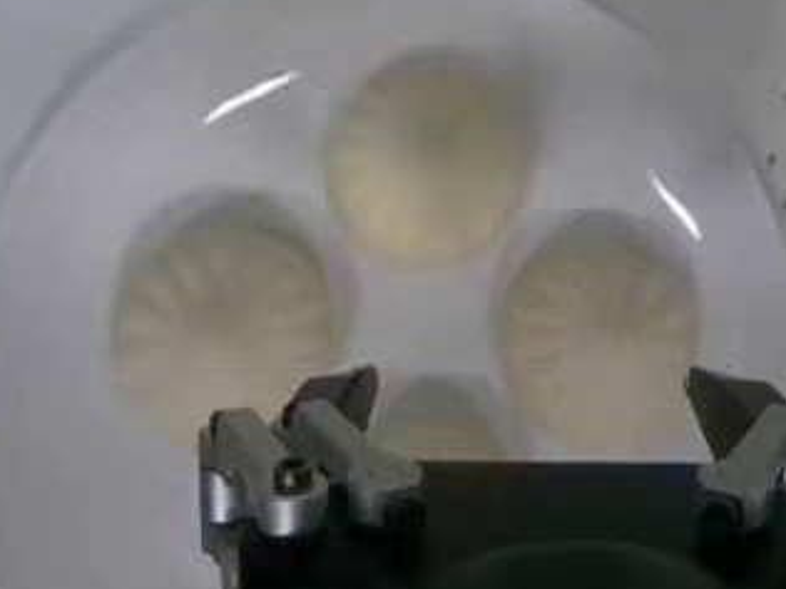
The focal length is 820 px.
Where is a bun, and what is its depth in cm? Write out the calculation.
Position in the image: (426, 155)
Opposite edges: (398, 269), (457, 51)
Apparent size = √((457 - 398)² + (269 - 51)²) = 226 px
True size ≈ 9.3 cm
Distance = focal length × true size / apparent size = 820 × 9.3 / 226 = 33.7 cm
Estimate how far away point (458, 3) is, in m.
0.332
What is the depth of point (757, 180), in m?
0.343
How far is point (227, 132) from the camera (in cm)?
31.9
